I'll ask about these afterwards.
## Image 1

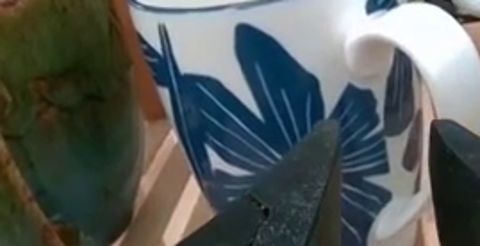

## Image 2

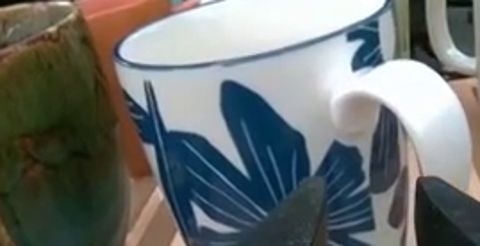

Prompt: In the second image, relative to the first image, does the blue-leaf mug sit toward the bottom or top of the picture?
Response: bottom

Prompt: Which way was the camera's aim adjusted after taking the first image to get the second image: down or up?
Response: up

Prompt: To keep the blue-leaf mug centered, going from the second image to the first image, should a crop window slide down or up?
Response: up

